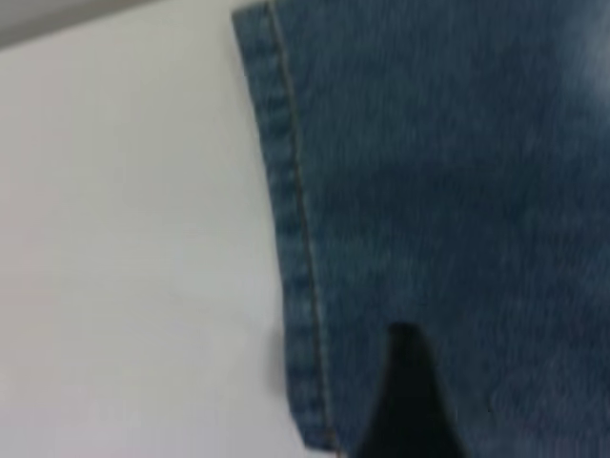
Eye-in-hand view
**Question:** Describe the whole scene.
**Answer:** A piece of dark blue denim lies on a plain white surface, covering the right side of the view. A blurry dark shape, probably part of the gripper, reaches up from the bottom edge over the fabric. A grey strip shows in the upper left corner.

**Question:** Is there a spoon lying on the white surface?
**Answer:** No, there is no spoon on the white surface.

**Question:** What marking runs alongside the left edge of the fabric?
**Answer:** A line of lighter, tan-looking stitching runs alongside that edge.

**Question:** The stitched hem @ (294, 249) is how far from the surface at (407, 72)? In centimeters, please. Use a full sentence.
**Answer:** The segment joining the surface at (407, 72) and the stitched hem @ (294, 249) has a length of 8.0 centimeters.

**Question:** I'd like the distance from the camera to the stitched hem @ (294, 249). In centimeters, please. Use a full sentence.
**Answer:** In camera coordinates, the stitched hem @ (294, 249) has a depth of 23.3 centimeters.

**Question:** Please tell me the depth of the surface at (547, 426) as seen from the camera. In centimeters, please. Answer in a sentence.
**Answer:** The distance between the camera and the surface at (547, 426) comes out to 19.7 centimeters.

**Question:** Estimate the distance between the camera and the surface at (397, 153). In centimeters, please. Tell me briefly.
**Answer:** The depth of the surface at (397, 153) is 21.9 centimeters.

